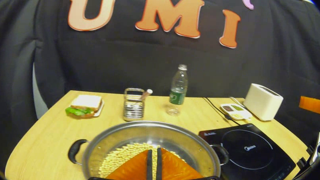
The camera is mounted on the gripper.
sensor-to-spot at 88,176 distance: 5.6 inches
measured depth of the pot at 152,141: 12.6 inches
direct distance the pot at 152,141–the spot at 237,155: 9.4 inches
estimated depth of the spot at 237,155: 9.8 inches
